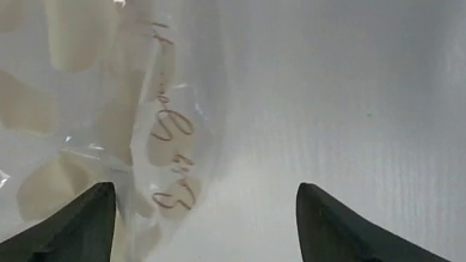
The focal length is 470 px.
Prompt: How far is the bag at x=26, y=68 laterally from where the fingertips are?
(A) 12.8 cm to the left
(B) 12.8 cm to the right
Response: A

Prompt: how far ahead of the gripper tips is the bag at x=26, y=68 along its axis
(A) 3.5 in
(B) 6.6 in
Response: B

